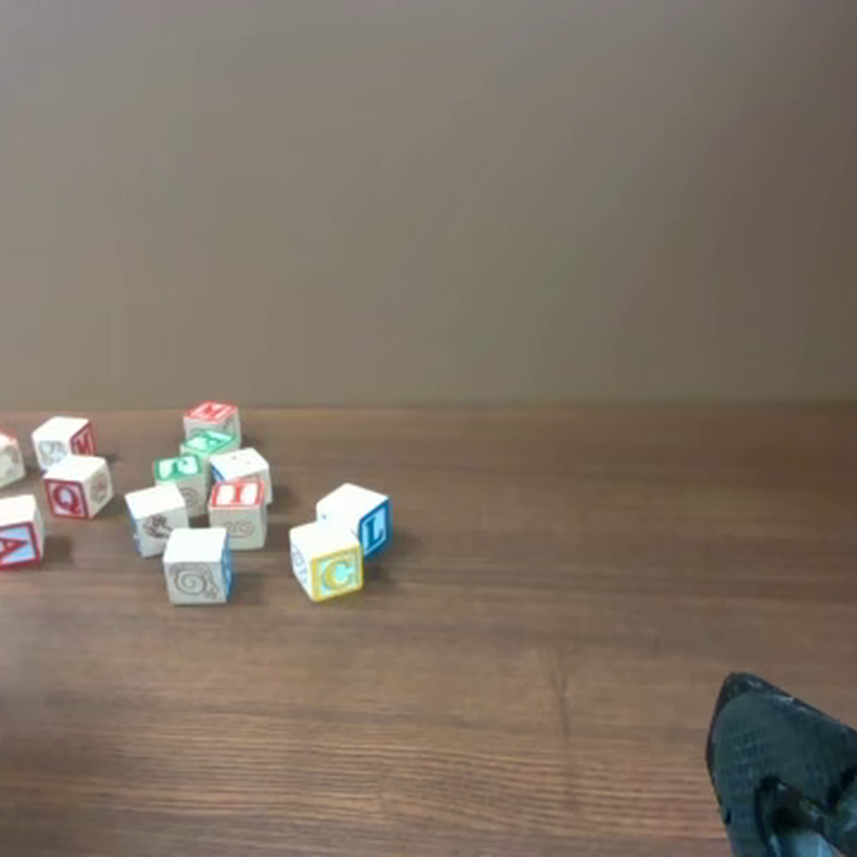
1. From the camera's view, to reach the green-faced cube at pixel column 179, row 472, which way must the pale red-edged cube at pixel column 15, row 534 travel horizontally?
Right
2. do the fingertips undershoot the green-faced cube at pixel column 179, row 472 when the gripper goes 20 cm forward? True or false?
True
